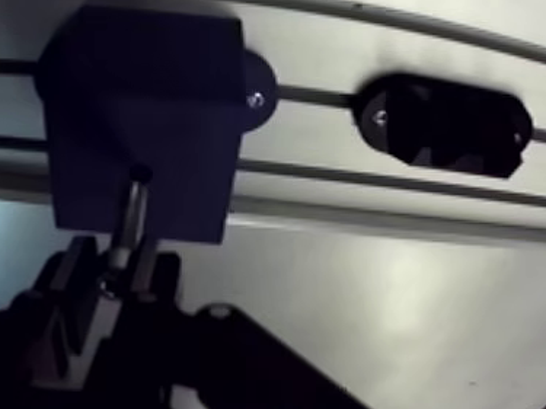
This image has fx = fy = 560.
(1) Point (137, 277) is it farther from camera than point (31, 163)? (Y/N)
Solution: N
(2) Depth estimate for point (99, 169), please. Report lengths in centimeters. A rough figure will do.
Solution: about 21 cm
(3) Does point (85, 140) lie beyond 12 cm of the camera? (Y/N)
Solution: Y
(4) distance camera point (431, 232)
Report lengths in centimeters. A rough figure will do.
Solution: about 34 cm
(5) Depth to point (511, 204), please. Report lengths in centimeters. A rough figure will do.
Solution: about 34 cm
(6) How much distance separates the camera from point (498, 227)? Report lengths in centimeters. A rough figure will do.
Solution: about 35 cm
